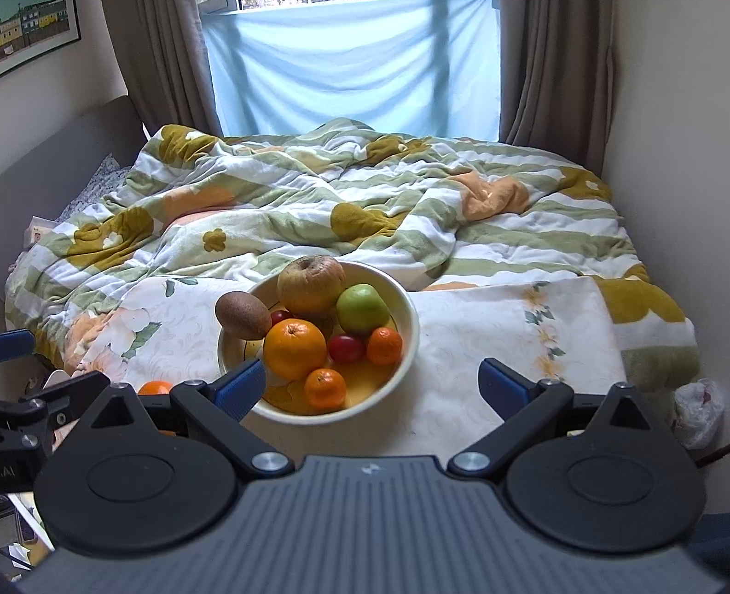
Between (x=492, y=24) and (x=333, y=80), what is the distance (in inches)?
28.27

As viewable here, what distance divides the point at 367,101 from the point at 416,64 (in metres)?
0.267

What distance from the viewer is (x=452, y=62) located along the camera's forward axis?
1.115m

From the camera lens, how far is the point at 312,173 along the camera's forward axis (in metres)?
0.916

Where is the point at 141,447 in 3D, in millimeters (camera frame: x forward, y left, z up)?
(54, 45, -31)

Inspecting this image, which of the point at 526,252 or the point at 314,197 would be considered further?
the point at 314,197

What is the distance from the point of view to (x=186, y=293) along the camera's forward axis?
419 millimetres

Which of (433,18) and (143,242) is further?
(433,18)

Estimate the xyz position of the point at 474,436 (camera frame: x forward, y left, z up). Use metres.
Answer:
(0.264, -0.092, -0.119)

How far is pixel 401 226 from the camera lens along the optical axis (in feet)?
2.269

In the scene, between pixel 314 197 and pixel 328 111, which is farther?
pixel 328 111

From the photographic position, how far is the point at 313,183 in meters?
0.879

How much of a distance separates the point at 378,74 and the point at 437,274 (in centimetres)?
102.8

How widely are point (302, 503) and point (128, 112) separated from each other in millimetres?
1832

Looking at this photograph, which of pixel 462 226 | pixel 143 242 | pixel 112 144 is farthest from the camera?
pixel 112 144

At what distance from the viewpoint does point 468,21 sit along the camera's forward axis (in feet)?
3.180

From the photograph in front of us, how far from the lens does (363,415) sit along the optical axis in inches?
11.38

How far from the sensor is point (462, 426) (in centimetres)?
27.2

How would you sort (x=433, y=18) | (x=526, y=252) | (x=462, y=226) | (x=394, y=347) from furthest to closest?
(x=433, y=18) > (x=462, y=226) > (x=526, y=252) > (x=394, y=347)

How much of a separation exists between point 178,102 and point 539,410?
1.660 meters

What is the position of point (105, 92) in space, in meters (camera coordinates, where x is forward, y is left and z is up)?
(1.040, 1.228, 0.936)

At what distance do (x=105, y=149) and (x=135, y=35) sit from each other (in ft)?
1.800

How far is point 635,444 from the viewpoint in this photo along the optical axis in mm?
51
